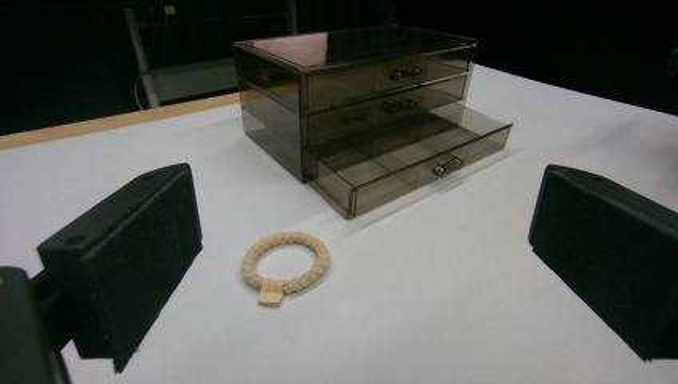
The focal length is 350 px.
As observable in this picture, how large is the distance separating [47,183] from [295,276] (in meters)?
0.264

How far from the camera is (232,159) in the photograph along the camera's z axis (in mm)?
366

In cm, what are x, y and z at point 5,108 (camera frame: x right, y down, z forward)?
(-140.1, -35.5, 145.0)

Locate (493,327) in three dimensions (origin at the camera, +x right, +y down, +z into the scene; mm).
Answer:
(92, 81, 207)

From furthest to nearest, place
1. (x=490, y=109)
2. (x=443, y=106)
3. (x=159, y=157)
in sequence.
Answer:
(x=490, y=109), (x=443, y=106), (x=159, y=157)

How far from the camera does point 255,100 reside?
0.357 meters

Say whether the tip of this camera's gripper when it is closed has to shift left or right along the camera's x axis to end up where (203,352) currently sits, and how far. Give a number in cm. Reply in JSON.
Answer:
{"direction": "left", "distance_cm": 8.5}

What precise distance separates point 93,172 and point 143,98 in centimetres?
160.5

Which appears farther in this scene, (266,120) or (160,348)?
(266,120)

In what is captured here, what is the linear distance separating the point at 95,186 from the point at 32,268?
100mm

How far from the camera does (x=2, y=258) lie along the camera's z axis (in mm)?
246

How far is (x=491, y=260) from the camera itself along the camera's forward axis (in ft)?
0.834

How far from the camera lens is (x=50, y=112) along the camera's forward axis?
1522 mm

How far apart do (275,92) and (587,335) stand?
0.291 m

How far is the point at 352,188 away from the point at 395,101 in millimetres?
126

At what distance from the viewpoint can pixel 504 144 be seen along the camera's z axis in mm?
395

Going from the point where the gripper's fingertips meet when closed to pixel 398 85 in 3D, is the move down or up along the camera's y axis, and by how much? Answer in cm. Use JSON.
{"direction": "up", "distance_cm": 10.7}

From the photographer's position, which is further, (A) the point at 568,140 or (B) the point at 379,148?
(A) the point at 568,140

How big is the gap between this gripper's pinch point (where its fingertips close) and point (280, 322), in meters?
0.131

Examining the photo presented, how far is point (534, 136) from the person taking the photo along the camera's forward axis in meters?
0.426

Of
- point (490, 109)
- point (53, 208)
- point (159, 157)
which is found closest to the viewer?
point (53, 208)

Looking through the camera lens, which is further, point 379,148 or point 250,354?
point 379,148

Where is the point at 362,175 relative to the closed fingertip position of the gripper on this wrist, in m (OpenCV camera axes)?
(0.013, -0.019, 0.231)

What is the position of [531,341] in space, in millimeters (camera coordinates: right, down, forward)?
(112, 86, 200)

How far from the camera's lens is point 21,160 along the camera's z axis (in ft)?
1.160

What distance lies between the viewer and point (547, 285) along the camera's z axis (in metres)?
0.234

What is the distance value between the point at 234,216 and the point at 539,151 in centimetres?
34.3
